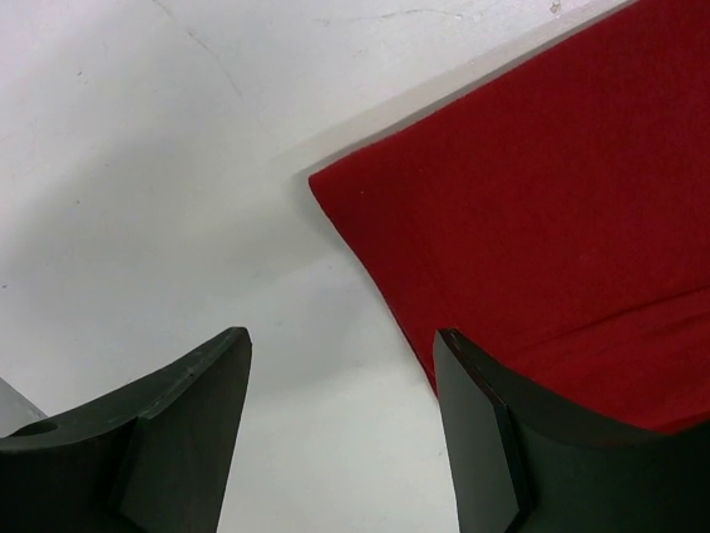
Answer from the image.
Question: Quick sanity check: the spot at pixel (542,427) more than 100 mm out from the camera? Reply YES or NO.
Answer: NO.

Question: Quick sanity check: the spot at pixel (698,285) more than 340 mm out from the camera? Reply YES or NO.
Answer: NO.

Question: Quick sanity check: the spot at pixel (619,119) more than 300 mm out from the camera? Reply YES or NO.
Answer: NO.

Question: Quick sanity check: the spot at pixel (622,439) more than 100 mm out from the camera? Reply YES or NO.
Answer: NO.

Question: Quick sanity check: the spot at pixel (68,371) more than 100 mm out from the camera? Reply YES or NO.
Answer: YES.

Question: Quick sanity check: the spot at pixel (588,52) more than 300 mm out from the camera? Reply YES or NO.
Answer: NO.

